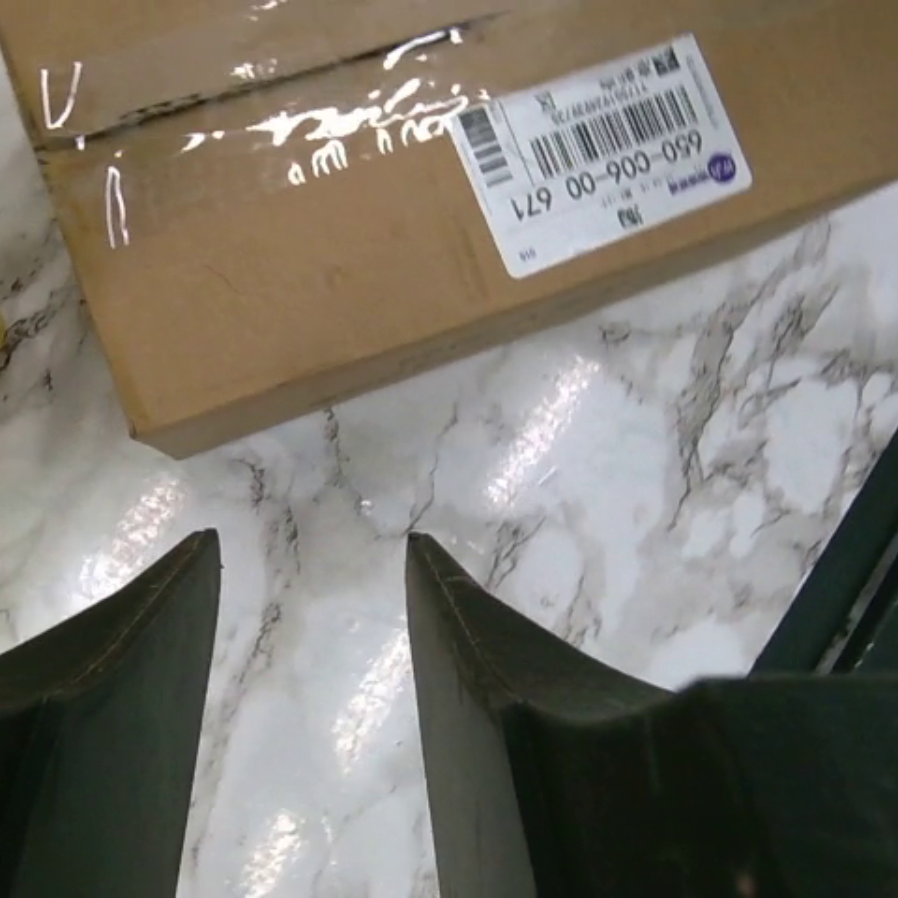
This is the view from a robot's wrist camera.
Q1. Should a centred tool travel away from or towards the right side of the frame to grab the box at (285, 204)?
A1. away from

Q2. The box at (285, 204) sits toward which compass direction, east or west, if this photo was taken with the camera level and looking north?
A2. west

